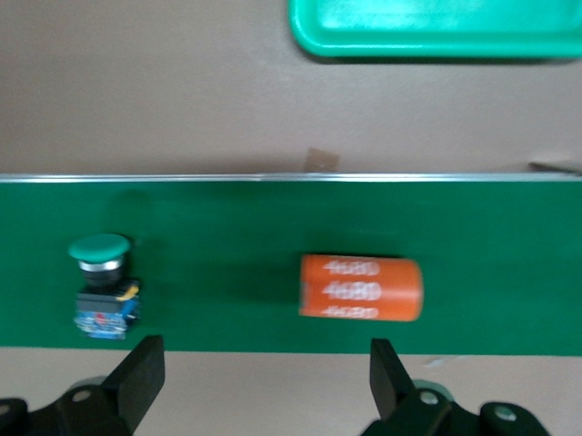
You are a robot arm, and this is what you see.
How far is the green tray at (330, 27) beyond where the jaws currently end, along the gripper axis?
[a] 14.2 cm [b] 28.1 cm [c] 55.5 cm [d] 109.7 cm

[a] 14.2 cm

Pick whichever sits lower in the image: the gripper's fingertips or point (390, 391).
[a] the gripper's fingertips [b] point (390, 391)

[b] point (390, 391)

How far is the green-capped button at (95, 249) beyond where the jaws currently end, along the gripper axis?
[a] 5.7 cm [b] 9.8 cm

[b] 9.8 cm

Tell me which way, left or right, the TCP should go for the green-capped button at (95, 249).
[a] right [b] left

[b] left

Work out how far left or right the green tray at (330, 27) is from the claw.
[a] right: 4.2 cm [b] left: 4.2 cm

[a] right: 4.2 cm

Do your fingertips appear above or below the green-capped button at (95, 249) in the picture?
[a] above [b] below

[b] below

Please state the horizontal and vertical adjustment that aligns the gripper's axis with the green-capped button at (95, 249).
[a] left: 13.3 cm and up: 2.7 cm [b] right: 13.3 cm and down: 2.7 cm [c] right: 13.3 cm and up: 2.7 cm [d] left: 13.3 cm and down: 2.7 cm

[a] left: 13.3 cm and up: 2.7 cm

